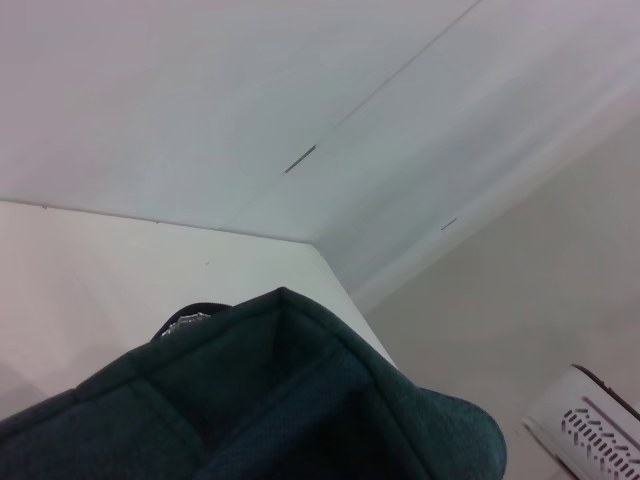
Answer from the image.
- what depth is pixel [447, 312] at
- It's roughly 159.1 centimeters from the lens.
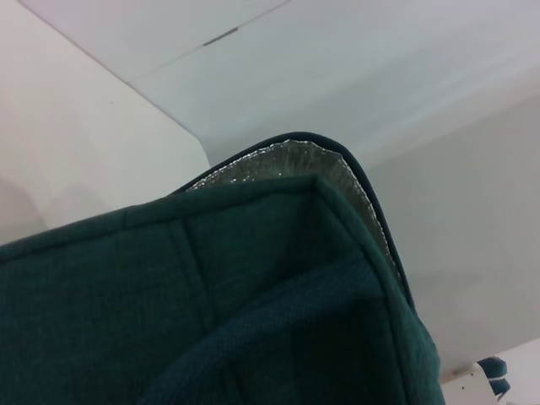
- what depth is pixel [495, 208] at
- It's roughly 151.6 centimeters from the lens.
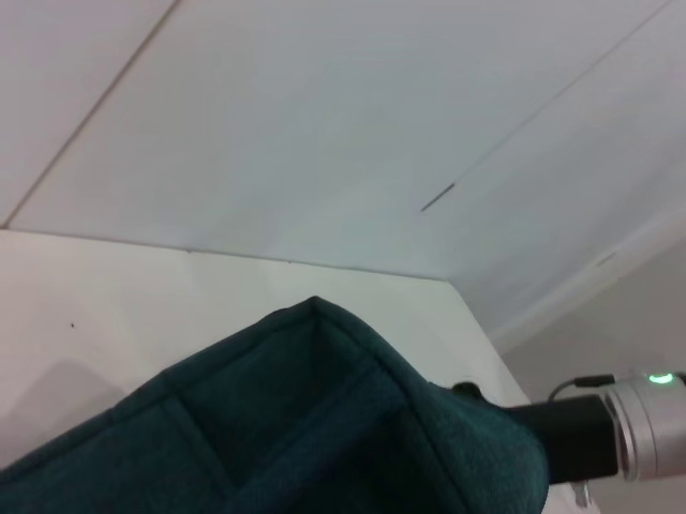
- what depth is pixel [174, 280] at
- It's roughly 48.5 centimeters from the lens.
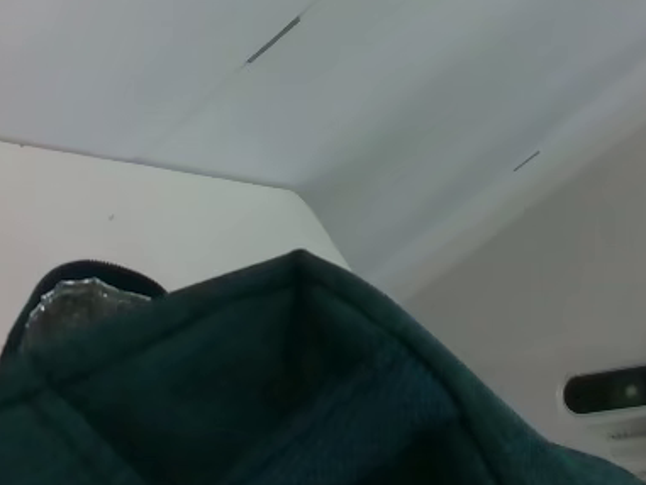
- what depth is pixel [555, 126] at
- It's roughly 123.6 centimeters from the lens.
